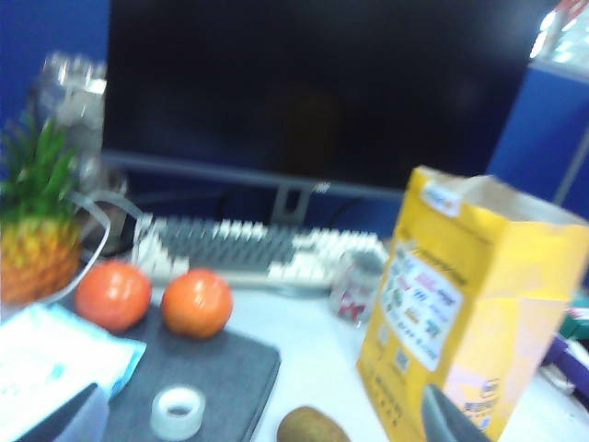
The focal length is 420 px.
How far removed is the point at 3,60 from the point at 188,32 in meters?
0.302

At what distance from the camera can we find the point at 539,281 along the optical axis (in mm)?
347

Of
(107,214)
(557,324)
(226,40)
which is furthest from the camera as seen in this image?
(107,214)

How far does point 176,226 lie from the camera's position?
68.1 centimetres

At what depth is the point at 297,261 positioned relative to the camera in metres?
0.693

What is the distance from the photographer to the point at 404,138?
658 mm

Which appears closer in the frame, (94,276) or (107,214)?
(94,276)

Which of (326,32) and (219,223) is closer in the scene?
(326,32)

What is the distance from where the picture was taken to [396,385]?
44.4 centimetres

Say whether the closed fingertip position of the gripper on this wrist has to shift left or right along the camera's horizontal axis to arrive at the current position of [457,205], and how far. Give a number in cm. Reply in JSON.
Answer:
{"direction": "right", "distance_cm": 14.3}

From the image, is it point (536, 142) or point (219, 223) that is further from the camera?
point (536, 142)

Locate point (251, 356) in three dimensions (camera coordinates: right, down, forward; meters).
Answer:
(-0.059, 0.157, 0.489)

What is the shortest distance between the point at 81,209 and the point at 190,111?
19.9 centimetres

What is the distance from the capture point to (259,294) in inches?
25.64

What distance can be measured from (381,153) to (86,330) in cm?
46.8

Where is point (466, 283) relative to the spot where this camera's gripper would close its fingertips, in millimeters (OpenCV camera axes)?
(149, 14, 262)

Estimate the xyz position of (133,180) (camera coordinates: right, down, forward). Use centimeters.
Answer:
(-27.8, -6.9, 69.1)

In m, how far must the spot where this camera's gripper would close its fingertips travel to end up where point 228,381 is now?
0.382

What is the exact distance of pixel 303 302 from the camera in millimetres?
661

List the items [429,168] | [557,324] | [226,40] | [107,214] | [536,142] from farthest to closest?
[536,142] → [429,168] → [107,214] → [226,40] → [557,324]

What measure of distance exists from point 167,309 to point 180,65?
29.8 centimetres

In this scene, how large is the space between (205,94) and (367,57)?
23.0cm

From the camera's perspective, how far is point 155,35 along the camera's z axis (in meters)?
0.502

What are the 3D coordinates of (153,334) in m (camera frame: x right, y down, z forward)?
(-0.171, 0.129, 0.482)

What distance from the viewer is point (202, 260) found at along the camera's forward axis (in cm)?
63.5

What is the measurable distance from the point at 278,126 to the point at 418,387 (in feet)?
1.239

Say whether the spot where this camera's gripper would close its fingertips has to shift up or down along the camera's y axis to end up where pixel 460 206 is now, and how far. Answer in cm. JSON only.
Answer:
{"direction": "up", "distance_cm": 5.1}
